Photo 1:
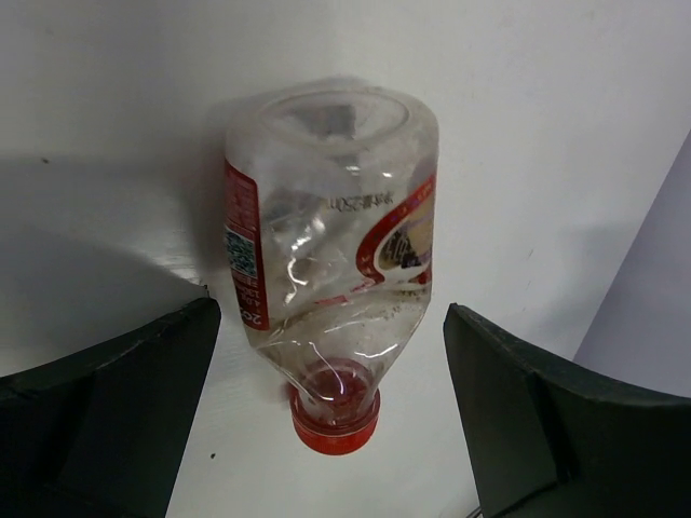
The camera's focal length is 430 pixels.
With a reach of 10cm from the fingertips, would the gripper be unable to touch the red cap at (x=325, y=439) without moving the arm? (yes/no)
No.
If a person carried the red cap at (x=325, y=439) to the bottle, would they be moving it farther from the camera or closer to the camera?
Closer.
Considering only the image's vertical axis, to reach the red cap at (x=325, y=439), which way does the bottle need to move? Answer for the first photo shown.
Down.
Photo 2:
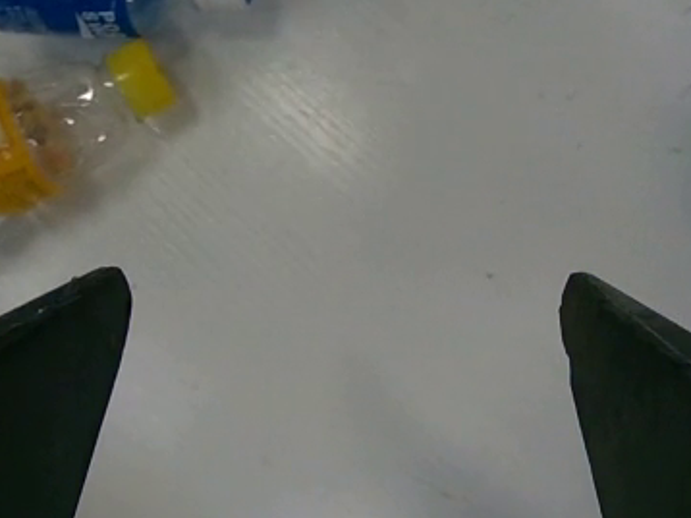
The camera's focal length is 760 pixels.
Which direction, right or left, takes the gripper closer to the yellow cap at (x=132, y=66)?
Left.
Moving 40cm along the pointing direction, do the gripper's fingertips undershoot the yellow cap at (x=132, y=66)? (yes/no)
No.
